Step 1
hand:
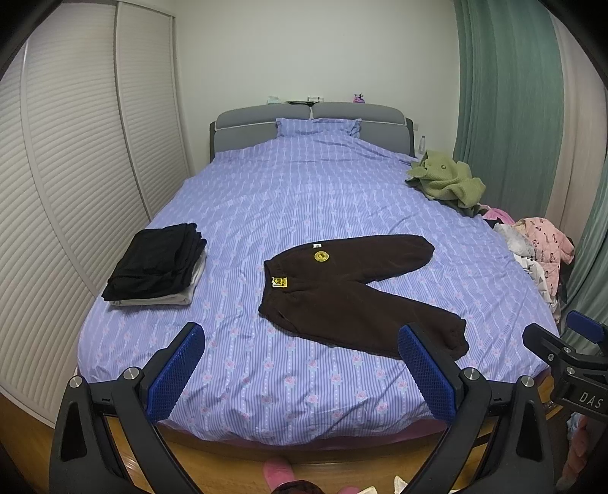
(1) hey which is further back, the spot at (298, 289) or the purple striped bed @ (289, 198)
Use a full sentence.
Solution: In terms of distance to the camera, between the spot at (298, 289) and the purple striped bed @ (289, 198) the larger belongs to the purple striped bed @ (289, 198).
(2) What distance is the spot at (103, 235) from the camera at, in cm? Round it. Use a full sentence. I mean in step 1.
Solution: The spot at (103, 235) sits 113 cm from the camera.
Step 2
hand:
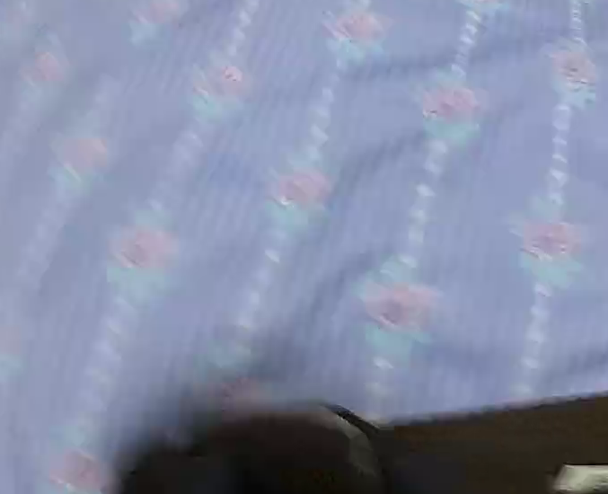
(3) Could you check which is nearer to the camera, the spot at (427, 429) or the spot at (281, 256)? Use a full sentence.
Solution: Of the spot at (427, 429) and the spot at (281, 256), the one in front from the camera's view is the spot at (427, 429).
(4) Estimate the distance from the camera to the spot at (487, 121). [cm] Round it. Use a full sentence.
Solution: Along the camera's viewing axis, the spot at (487, 121) is 21 cm out.
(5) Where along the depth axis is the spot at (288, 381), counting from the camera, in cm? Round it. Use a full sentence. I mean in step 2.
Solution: The spot at (288, 381) sits 18 cm from the camera.
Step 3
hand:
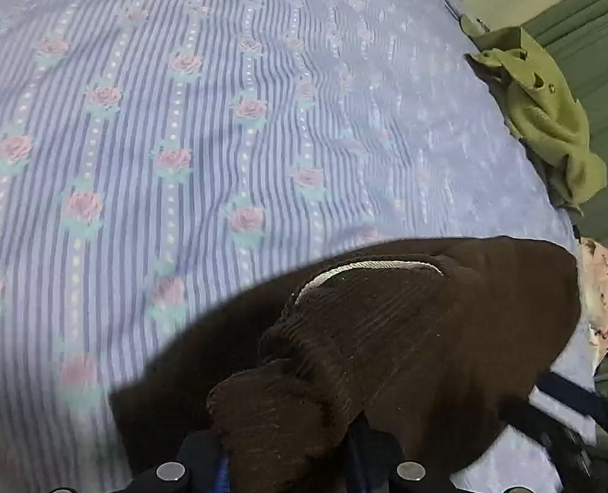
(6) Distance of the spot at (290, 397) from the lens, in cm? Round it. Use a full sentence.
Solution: The scene depth at the spot at (290, 397) is 10 cm.
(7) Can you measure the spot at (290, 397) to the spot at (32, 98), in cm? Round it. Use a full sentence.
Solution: The segment joining the spot at (290, 397) and the spot at (32, 98) has a length of 23 cm.
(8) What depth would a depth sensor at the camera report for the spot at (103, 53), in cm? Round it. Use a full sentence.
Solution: The picture puts the spot at (103, 53) at a depth of 21 cm.
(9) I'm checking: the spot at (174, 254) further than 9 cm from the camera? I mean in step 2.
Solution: Yes.
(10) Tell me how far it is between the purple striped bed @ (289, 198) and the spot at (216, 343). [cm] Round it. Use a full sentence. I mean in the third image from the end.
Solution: Going straight from the purple striped bed @ (289, 198) to the spot at (216, 343) covers 70 cm.
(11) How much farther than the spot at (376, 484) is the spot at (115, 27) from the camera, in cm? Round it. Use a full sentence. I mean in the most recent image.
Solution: Depth-wise, the spot at (115, 27) exceeds the spot at (376, 484) by 15 cm.
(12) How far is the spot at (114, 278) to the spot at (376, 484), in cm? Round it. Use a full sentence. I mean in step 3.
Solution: Measured point to point, the spot at (114, 278) and the spot at (376, 484) are 16 cm apart.
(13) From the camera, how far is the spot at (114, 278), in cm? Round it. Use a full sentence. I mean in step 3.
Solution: The spot at (114, 278) lies at roughly 17 cm from the camera.
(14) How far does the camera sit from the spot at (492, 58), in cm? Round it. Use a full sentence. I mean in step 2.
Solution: The estimated depth of the spot at (492, 58) from the camera is 23 cm.
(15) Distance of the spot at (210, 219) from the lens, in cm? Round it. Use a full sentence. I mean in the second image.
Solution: The camera is separated from the spot at (210, 219) by 21 cm.
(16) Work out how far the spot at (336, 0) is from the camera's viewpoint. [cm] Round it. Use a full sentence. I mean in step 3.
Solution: Relative to the camera, the spot at (336, 0) sits at a depth of 43 cm.
